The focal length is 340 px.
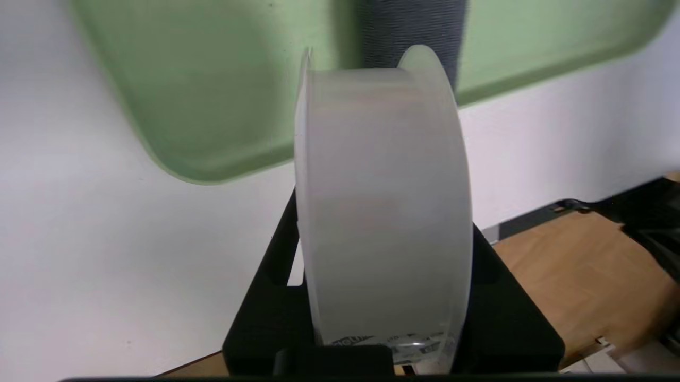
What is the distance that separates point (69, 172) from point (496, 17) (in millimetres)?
279

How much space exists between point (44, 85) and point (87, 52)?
0.028 metres

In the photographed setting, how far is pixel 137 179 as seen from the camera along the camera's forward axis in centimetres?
20.8

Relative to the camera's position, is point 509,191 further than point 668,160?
No

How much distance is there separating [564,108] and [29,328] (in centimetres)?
44.1

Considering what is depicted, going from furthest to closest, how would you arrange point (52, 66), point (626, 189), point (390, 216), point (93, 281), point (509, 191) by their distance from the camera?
1. point (626, 189)
2. point (509, 191)
3. point (93, 281)
4. point (52, 66)
5. point (390, 216)

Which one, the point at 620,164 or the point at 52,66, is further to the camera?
the point at 620,164

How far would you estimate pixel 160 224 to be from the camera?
228mm

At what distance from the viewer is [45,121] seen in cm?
17.8

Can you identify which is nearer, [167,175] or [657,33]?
[167,175]

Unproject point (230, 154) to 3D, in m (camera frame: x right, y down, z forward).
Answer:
(-0.067, -0.022, 0.216)

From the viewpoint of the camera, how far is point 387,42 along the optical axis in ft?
0.553

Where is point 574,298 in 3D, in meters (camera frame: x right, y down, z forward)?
(1.266, 0.587, 1.810)

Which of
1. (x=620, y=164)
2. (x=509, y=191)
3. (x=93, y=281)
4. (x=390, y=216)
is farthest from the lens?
(x=620, y=164)

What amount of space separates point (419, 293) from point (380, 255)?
1.3 centimetres

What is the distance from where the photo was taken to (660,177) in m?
0.382

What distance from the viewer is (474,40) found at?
227 millimetres

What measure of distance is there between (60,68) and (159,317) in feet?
0.622

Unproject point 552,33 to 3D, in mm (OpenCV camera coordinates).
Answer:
(154, -111, 242)

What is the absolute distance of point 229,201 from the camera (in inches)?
9.26

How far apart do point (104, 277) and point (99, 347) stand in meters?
0.074

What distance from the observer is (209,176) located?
0.215 meters

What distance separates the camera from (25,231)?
20.4 centimetres
